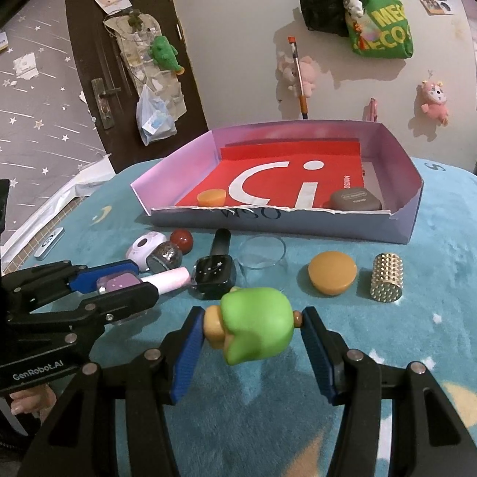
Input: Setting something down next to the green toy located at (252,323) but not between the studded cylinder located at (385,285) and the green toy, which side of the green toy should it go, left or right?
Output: left
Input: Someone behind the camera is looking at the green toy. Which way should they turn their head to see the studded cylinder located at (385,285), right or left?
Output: right
